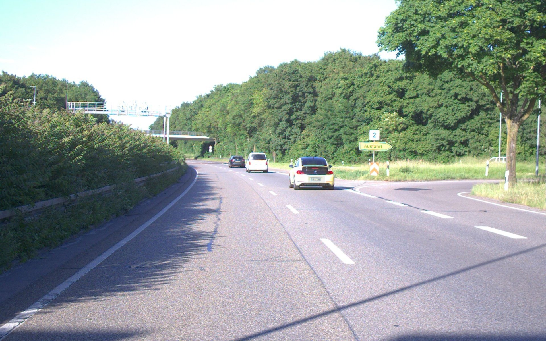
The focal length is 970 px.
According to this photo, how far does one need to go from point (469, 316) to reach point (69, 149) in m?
9.96

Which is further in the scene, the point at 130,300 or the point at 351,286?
the point at 351,286

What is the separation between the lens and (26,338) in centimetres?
819

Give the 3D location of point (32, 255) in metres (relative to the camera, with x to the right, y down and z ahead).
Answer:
(-3.37, 1.25, 13.76)

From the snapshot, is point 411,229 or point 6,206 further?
point 411,229

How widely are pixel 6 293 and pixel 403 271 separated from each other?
17.2 ft

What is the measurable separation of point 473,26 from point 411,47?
10.6 feet

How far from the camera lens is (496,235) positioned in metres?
19.6

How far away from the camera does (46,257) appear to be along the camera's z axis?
1446cm

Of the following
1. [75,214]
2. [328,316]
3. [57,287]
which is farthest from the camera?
[75,214]

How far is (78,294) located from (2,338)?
103 inches

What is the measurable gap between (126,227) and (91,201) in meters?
1.43

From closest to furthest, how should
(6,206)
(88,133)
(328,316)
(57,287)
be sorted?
(328,316), (57,287), (6,206), (88,133)

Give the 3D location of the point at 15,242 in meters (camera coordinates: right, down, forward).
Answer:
(-3.15, 0.92, 11.99)

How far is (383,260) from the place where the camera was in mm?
14627

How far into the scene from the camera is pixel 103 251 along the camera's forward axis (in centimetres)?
1573

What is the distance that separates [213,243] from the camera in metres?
17.1

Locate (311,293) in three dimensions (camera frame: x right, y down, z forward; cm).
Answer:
(45, 142, 1094)

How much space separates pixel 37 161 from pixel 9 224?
947mm

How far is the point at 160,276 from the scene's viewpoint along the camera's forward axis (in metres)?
12.5

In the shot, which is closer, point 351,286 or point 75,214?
point 351,286

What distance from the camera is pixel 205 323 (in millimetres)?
9007

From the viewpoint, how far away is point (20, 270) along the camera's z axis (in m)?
12.9
